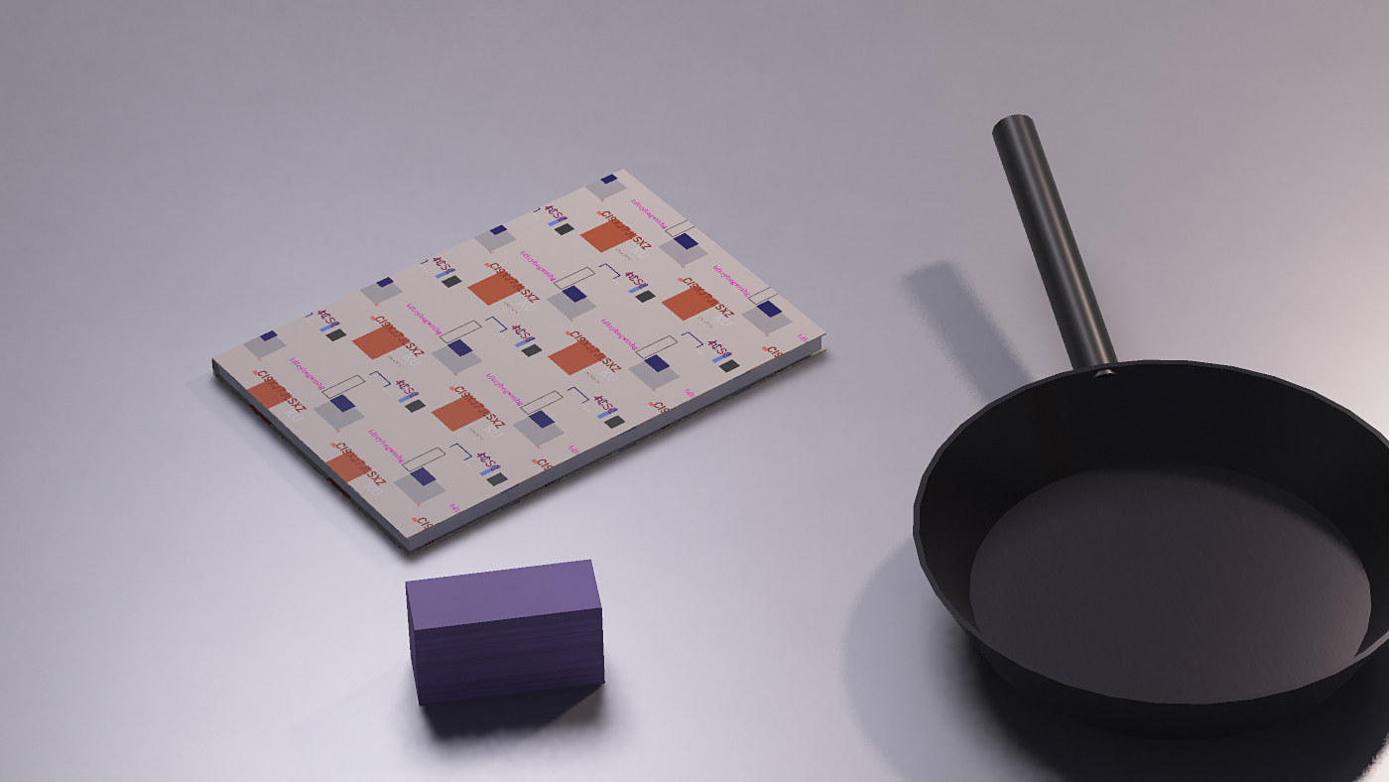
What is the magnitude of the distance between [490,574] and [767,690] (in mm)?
137

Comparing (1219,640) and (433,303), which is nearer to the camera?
(1219,640)

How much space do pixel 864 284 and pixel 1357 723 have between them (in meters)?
0.388

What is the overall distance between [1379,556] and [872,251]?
34.1 cm

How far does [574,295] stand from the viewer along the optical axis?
245.9cm

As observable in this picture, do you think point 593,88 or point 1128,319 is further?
point 593,88

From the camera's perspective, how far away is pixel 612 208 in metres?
2.512

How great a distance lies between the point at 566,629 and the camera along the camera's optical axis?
223.1 centimetres

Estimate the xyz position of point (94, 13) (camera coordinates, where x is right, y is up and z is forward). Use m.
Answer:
(-0.325, 0.204, 2.673)

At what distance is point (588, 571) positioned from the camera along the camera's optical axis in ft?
7.369

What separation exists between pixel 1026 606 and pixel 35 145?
2.043 feet

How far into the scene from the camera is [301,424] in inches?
93.90

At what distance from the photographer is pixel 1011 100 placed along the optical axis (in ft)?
8.521

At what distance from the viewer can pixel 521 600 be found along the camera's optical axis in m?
2.231

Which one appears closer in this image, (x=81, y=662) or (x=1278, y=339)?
(x=81, y=662)

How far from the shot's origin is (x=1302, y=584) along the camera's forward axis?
229.5 cm

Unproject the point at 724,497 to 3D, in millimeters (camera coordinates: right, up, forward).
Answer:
(14, -51, 2355)
